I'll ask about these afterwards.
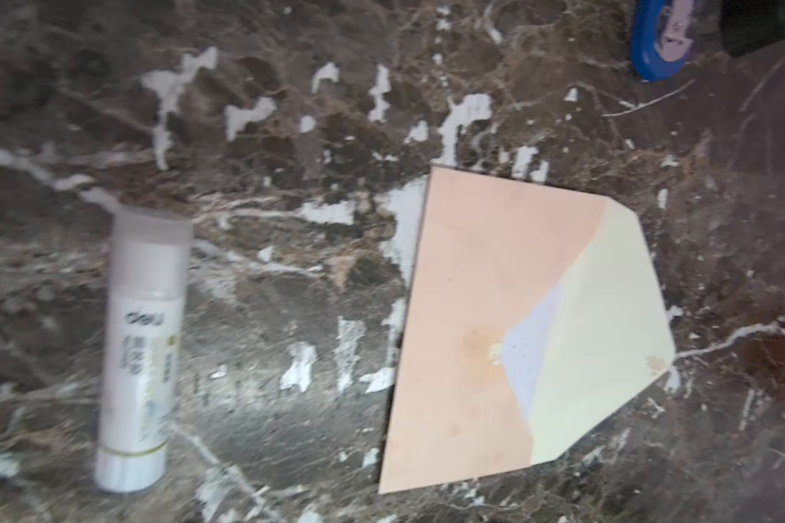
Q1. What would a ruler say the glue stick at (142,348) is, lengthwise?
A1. 9.8 centimeters

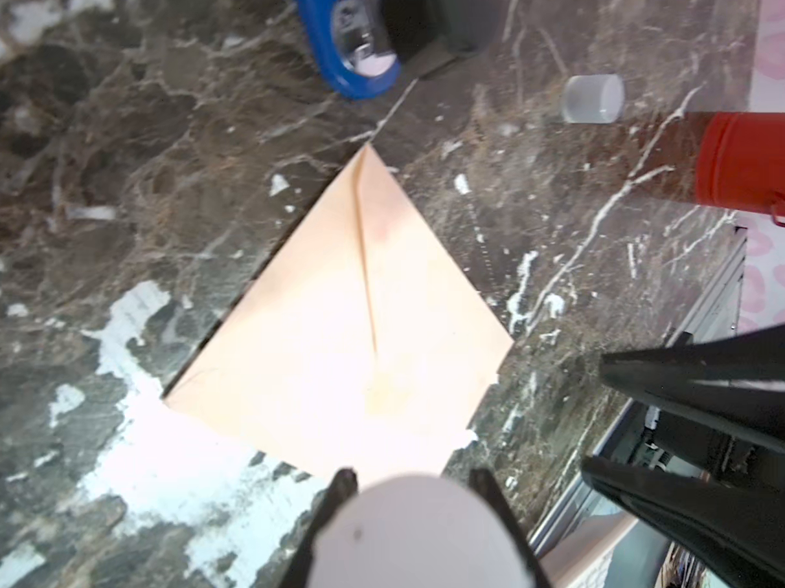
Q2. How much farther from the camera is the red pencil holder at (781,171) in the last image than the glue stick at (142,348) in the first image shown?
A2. 23.0 centimeters

